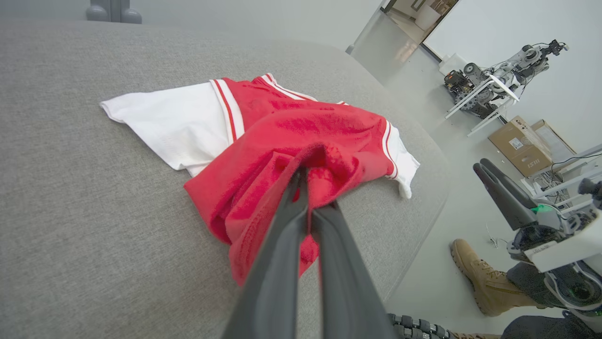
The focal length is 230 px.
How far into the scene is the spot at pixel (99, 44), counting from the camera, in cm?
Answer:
~25.1 centimetres
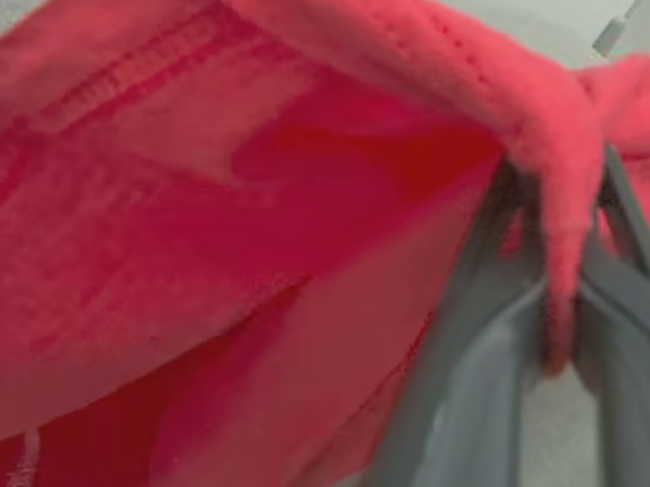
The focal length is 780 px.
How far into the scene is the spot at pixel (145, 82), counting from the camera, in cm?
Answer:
~12.1 centimetres
